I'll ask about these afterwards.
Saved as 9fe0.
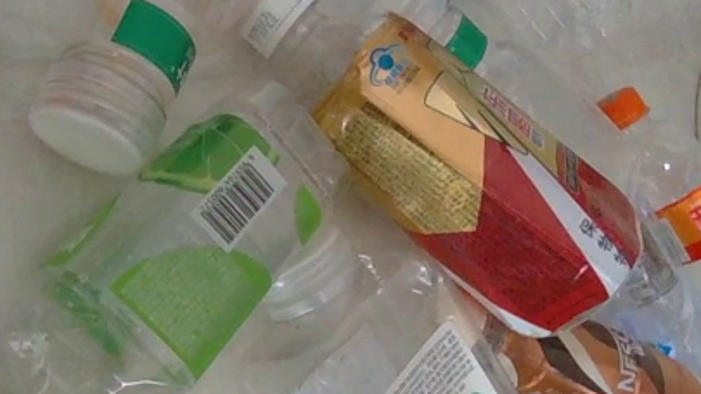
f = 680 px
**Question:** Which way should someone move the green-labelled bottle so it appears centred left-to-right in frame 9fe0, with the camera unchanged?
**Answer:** Right

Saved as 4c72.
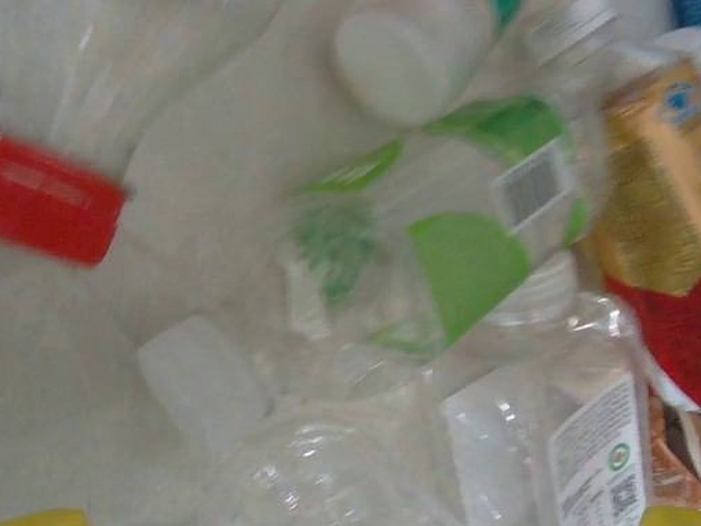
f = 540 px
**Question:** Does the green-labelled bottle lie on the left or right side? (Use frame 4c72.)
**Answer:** Right

